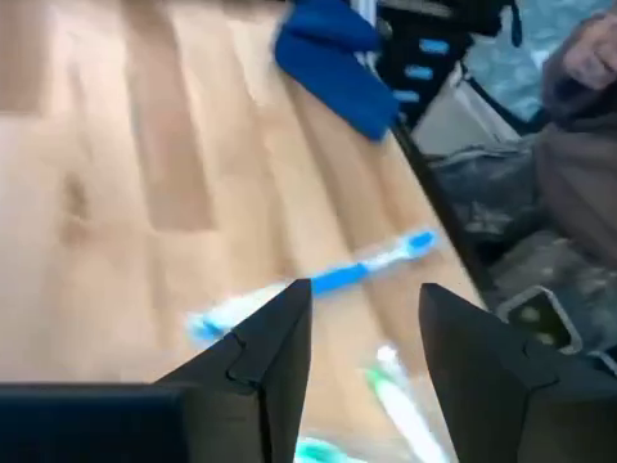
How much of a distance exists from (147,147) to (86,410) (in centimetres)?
29.2

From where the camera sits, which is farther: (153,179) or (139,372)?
(153,179)

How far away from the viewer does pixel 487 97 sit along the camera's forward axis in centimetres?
211.6

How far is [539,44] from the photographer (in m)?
1.85

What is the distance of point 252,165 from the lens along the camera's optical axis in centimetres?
32.0

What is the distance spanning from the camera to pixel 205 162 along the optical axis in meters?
0.31

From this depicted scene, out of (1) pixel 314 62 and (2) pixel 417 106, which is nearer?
(1) pixel 314 62

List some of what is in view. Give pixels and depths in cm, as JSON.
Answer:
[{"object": "blue toothbrush", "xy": [352, 273], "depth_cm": 28.5}]

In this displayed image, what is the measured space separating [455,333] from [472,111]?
2.42m

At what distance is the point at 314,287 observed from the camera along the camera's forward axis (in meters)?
0.27

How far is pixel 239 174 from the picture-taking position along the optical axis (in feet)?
1.02

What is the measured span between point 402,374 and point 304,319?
0.19 meters

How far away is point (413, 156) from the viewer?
38.5 cm

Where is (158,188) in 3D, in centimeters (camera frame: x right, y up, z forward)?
(-10.0, 2.9, 28.4)

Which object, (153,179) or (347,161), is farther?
(347,161)

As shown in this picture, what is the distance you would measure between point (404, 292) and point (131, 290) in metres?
0.18

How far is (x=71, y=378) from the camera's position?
206mm

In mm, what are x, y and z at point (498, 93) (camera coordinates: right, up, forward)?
(967, 705, 2072)
